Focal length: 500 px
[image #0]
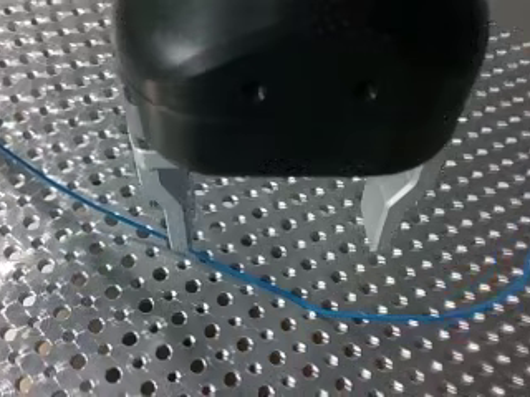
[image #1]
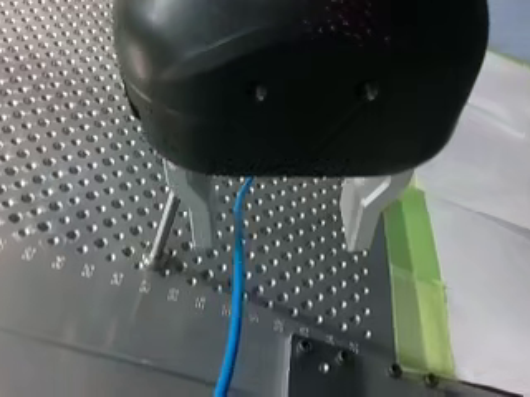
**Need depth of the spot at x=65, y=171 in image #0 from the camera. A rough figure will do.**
about 0.31 m

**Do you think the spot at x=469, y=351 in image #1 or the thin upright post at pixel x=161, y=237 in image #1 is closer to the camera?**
the thin upright post at pixel x=161, y=237 in image #1

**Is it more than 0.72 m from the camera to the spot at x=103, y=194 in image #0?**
no

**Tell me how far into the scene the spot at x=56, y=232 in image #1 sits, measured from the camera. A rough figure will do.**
about 0.35 m

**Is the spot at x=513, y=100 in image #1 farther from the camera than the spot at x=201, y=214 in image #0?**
yes

